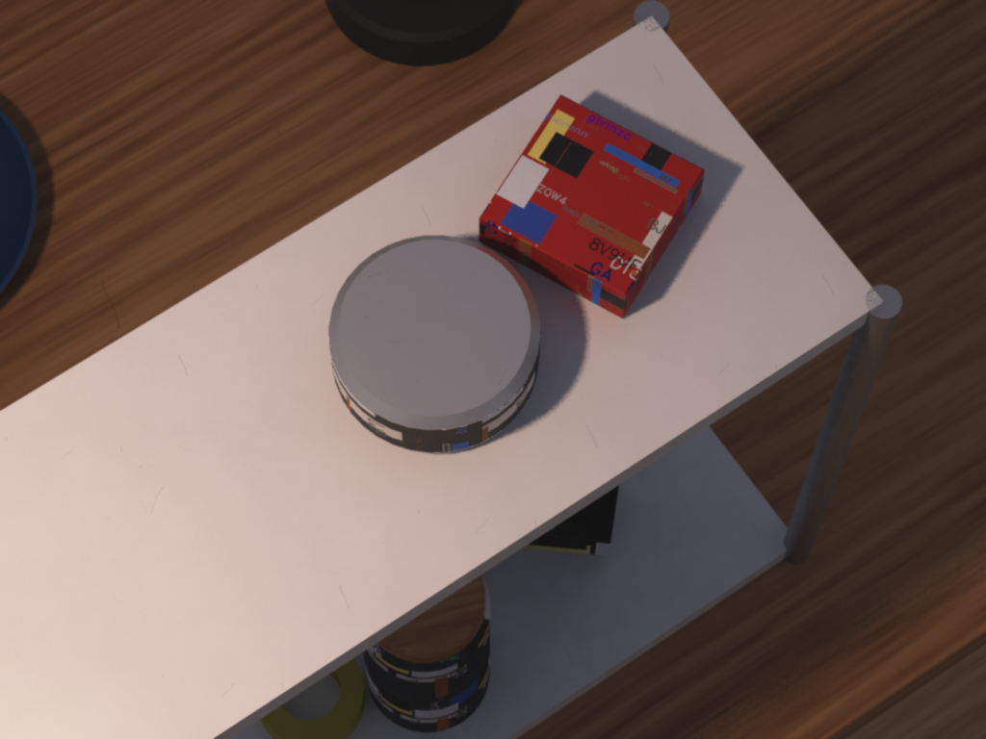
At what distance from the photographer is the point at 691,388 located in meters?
1.084

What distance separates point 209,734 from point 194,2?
2.023 feet

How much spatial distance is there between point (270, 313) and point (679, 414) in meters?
0.175

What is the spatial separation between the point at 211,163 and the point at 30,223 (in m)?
0.117

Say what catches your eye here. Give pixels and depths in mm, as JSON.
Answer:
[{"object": "can", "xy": [434, 344], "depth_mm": 1053}]

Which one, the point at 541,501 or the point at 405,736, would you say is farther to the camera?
the point at 405,736

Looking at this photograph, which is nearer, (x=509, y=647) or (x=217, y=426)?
(x=217, y=426)

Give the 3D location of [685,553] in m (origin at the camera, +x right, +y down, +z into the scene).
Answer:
(0.101, 0.097, 1.386)

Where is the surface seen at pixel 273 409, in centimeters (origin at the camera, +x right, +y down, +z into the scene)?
(-9.0, 1.6, 107.9)

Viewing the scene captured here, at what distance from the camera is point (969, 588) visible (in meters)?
1.395

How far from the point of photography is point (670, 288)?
110.1 centimetres

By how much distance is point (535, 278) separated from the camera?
3.616 feet

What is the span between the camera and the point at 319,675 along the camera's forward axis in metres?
1.044

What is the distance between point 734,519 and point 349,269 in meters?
0.366

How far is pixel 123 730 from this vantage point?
1.027m

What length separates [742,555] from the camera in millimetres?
1386

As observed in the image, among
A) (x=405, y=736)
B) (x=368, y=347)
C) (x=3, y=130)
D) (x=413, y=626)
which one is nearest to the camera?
(x=368, y=347)

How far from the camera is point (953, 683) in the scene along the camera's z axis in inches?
90.74
